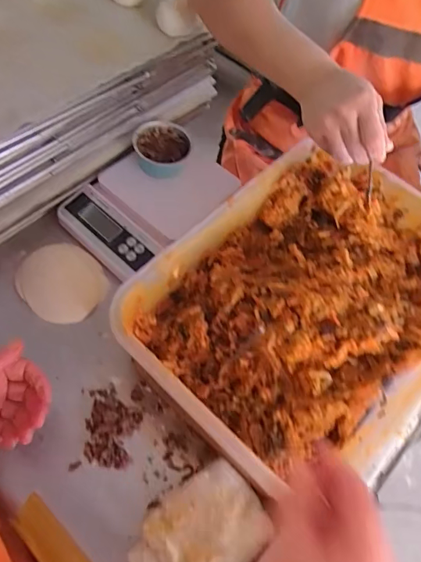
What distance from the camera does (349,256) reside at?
1.762ft

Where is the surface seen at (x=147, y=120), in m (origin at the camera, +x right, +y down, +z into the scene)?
(-0.087, -0.223, 0.625)

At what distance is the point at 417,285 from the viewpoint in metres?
0.572

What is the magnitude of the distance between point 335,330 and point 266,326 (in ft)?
0.214

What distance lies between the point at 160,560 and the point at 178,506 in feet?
0.154

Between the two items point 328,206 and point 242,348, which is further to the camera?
point 328,206

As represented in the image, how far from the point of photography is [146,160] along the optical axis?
1.953ft

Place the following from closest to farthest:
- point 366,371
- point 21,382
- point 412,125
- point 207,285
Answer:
point 21,382
point 366,371
point 207,285
point 412,125

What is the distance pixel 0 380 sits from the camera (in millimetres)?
397

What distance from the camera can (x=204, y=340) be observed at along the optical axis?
0.475 meters

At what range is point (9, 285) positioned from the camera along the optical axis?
556 millimetres

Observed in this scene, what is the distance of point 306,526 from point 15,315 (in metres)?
0.414

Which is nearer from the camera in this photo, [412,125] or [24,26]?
[24,26]

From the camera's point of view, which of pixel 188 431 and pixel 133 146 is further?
pixel 133 146

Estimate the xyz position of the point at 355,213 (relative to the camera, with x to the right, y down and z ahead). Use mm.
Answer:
(173, -81, 552)

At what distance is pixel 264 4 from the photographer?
541 millimetres

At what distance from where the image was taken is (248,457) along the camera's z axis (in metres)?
0.378

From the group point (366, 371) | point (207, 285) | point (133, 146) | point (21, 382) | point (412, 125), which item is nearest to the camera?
point (21, 382)

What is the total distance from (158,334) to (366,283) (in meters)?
0.236

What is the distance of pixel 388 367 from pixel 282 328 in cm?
10.8

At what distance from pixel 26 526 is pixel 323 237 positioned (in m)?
0.443

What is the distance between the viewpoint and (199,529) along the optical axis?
1.430 ft

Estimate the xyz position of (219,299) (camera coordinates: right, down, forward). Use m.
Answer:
(0.009, 0.019, 0.490)
